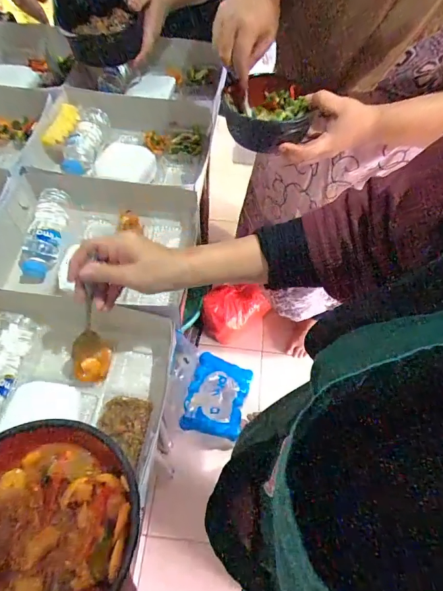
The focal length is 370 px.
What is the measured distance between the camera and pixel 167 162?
2.154 feet

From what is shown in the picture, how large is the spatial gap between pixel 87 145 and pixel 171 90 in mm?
250

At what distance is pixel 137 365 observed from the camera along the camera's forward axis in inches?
19.04

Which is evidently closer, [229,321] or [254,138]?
[254,138]

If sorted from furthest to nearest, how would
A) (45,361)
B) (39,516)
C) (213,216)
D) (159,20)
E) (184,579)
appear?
(213,216)
(184,579)
(159,20)
(45,361)
(39,516)

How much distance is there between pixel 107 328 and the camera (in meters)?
0.49

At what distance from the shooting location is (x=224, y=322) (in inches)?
48.43

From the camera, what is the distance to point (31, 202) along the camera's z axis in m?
0.57

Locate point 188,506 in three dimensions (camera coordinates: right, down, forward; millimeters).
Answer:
(-95, 603, 1065)

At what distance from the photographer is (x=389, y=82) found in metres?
0.53

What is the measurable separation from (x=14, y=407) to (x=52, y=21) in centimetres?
72.2

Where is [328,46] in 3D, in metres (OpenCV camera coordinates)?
(0.157, -0.366, 0.547)

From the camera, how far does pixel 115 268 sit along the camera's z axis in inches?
15.13

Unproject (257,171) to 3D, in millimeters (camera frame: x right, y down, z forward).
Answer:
(80, -276, 831)

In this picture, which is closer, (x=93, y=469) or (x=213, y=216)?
(x=93, y=469)

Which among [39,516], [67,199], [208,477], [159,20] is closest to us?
[39,516]

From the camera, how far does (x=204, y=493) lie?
3.599 feet

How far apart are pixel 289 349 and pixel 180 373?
0.49 m

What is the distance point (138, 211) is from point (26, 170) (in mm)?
173

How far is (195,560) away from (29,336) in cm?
86.9

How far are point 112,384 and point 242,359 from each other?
3.022 ft

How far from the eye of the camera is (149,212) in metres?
0.59

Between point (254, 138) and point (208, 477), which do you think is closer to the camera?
point (254, 138)
